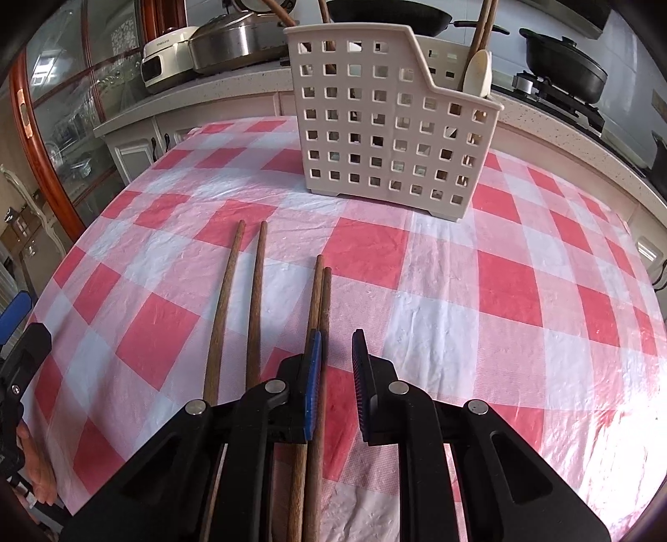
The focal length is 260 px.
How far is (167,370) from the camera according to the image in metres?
0.13

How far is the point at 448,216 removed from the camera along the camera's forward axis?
19.5 centimetres

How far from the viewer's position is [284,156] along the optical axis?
27.9cm

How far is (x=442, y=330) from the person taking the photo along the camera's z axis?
13.9 cm

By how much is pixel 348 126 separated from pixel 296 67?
60 millimetres

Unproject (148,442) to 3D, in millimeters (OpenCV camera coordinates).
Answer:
(-53, 47, 46)

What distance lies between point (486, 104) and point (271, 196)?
0.633ft

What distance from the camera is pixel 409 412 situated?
0.07m

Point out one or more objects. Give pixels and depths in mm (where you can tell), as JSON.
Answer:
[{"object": "red-checked tablecloth", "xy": [521, 292], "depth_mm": 153}, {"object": "pale spoon", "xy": [478, 75]}, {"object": "cream perforated utensil basket", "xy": [388, 125], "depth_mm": 153}]

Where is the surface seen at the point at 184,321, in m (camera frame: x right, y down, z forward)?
(-0.099, 0.030, 0.146)

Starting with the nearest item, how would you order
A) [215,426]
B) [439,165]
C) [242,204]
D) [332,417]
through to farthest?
[215,426]
[332,417]
[439,165]
[242,204]

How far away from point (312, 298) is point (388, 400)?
90 mm

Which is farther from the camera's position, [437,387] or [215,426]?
[437,387]

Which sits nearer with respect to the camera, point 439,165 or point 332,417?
point 332,417

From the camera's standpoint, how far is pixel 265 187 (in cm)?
23.7

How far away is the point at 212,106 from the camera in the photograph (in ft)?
1.28

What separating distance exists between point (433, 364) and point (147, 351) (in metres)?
0.18

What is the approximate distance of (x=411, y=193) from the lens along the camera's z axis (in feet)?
0.63
